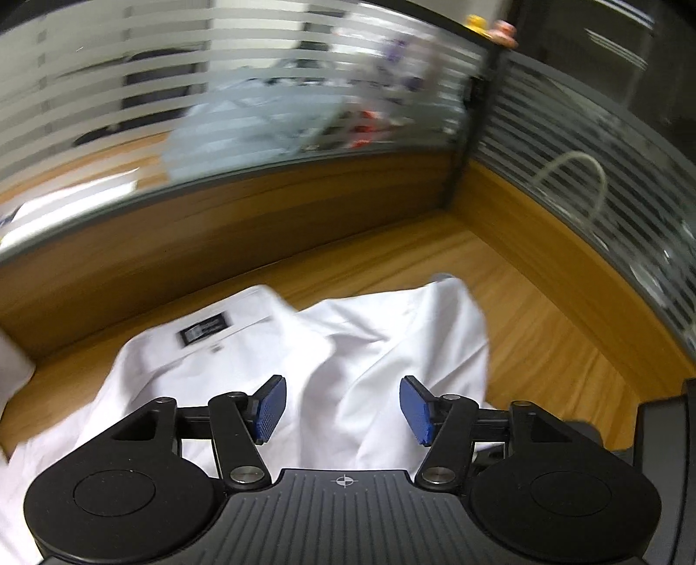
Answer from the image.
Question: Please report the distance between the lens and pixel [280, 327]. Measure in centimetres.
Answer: 30.4 cm

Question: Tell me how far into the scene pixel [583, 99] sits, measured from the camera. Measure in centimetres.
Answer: 28.9 cm

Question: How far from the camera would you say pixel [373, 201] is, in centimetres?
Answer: 43.8 cm

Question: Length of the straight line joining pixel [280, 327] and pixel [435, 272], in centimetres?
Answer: 23.9 cm

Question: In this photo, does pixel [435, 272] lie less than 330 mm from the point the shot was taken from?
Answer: No

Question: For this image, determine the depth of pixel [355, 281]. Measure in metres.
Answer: 0.395 m

